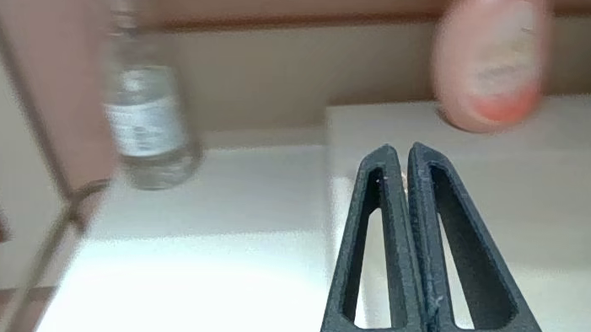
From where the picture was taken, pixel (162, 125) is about 0.523 m away.
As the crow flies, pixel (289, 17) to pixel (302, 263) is 0.238 m.
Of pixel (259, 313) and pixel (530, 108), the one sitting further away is pixel (530, 108).
